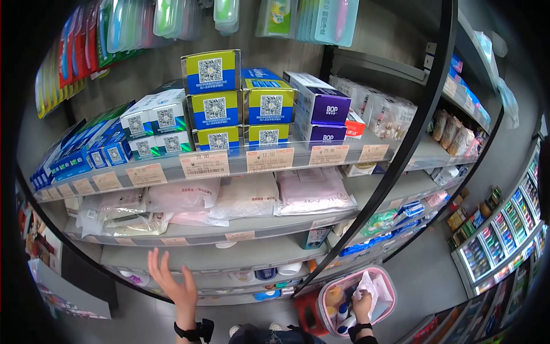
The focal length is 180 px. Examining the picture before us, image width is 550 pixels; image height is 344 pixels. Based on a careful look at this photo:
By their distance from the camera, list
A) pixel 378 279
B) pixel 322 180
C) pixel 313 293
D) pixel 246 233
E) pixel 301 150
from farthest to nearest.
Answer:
pixel 313 293 > pixel 378 279 > pixel 322 180 > pixel 246 233 > pixel 301 150

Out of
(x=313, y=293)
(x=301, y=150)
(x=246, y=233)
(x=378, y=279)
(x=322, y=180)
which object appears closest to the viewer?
(x=301, y=150)

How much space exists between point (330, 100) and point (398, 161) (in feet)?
0.539

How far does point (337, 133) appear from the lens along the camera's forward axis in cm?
21.3

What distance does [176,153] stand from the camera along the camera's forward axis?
0.187m

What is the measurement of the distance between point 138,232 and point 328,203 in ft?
1.384

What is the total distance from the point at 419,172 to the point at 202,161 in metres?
0.685

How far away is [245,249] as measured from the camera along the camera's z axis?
1.730 ft

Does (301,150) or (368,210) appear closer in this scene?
(301,150)

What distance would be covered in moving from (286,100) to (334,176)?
30.7cm

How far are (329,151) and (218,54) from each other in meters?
0.170

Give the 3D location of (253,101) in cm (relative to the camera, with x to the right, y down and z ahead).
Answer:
(-3.1, -7.7, 16.0)

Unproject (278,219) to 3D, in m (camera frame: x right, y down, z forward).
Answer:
(-0.011, 0.077, 0.346)

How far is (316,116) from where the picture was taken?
199mm

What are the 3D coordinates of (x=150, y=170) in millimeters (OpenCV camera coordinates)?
(-157, -11, 163)

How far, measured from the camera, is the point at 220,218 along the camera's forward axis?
31.1 centimetres

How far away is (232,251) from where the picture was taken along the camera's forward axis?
1.722 ft

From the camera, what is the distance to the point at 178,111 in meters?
0.154

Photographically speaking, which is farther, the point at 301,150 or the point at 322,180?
the point at 322,180

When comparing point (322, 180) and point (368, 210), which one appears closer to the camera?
point (368, 210)

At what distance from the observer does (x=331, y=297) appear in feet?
2.079

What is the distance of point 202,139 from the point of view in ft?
0.567

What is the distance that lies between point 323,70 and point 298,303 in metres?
1.372
